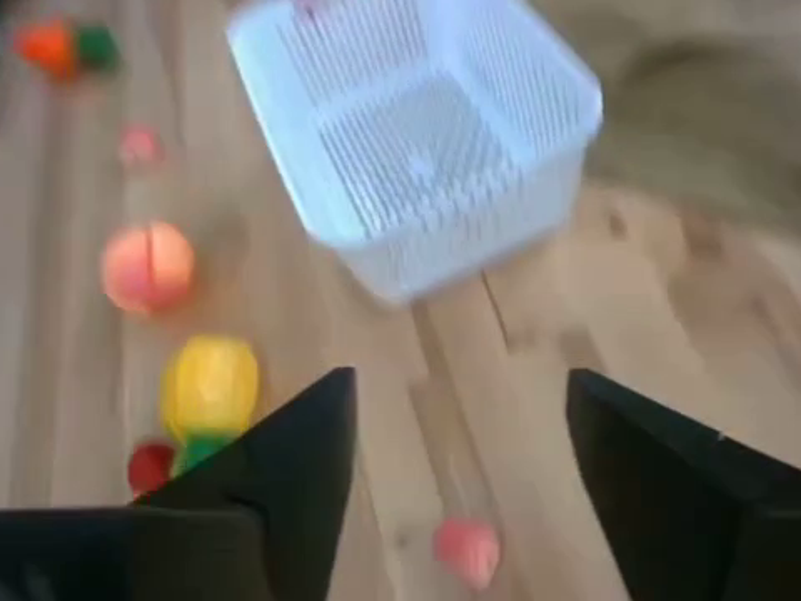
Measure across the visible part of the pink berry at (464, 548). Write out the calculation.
Real span: about 3.1 cm
Edge pixels: (436, 534), (498, 565)
Span in pixels = sqrt((498 - 436)^2 + (565 - 534)^2) = 69 px
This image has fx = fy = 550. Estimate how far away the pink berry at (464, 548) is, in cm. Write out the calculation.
Distance = focal length * real span / span in pixels = 550 * 3.1 / 69 = 24.7 cm
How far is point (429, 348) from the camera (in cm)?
29.8
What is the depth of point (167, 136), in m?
0.415
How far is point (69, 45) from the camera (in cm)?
44.5
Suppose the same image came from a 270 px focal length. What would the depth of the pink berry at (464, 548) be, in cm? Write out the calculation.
Distance = focal length * real span / span in pixels = 270 * 3.1 / 69 = 12.1 cm
